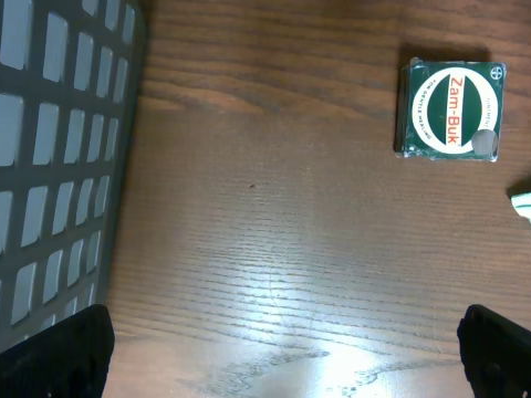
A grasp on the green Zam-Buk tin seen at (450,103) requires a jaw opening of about 6.5 cm.
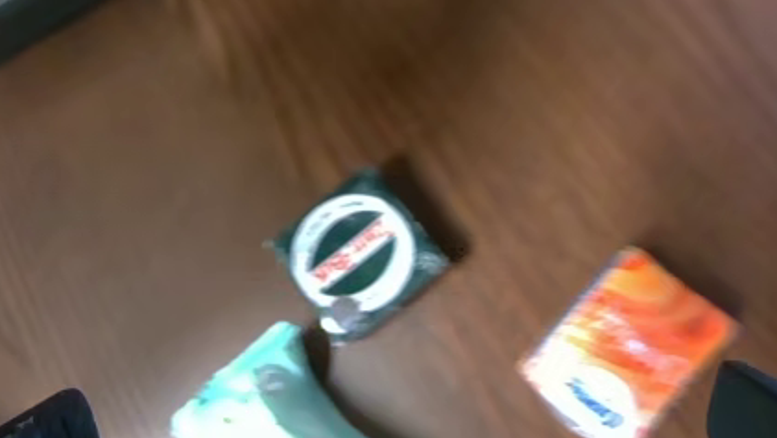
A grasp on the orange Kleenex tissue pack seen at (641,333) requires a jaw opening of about 5.2 cm.
